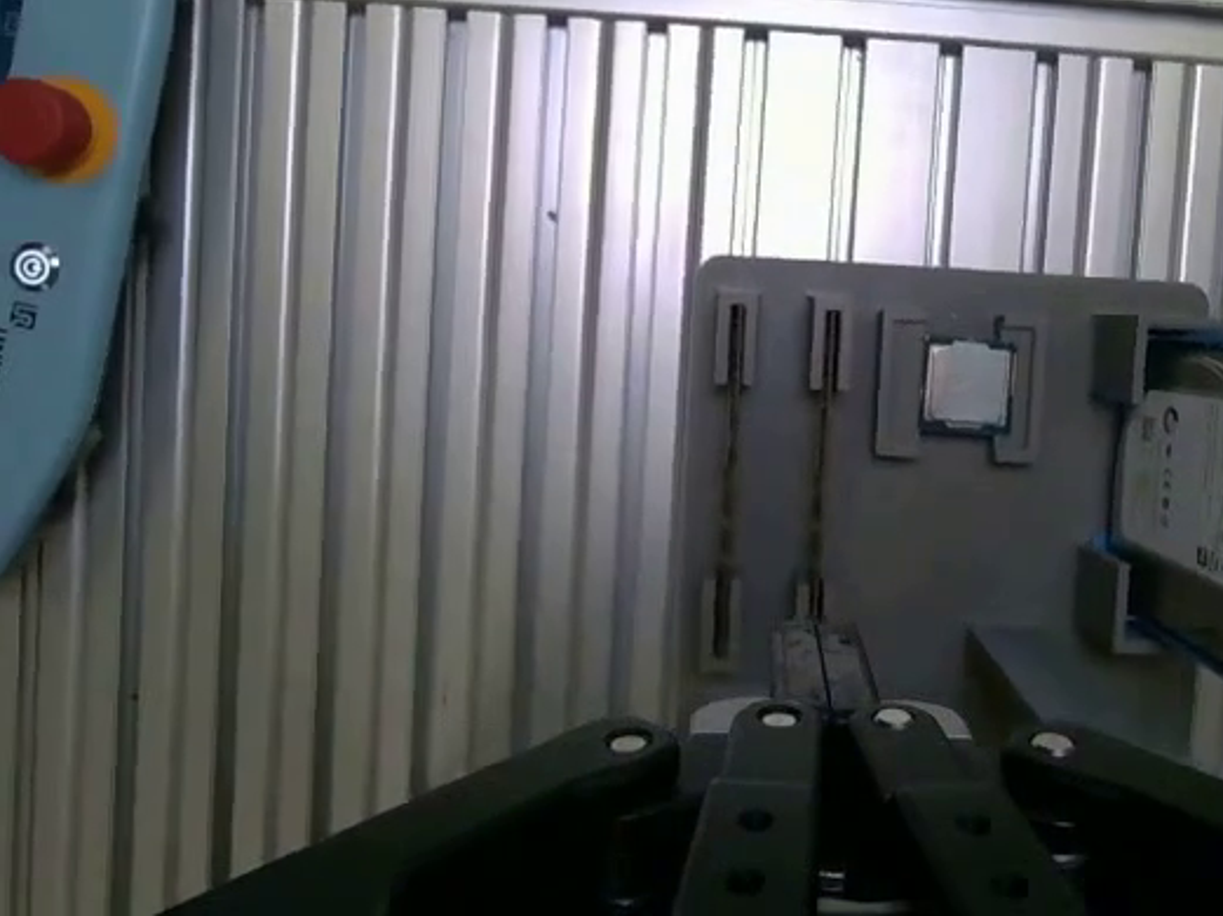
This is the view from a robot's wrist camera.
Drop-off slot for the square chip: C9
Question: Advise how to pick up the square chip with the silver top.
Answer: Grip it gently by its edges and avoid touching the contacts underneath.

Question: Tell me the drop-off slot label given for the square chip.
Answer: The drop-off slot for the square chip is C9.

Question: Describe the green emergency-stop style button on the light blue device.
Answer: The button is actually red, with a yellow-orange ring around its base.

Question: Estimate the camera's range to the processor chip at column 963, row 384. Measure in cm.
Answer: 35.9

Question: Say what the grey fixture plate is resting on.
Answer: The ridged metal surface

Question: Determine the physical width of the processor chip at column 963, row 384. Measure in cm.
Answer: 3.3

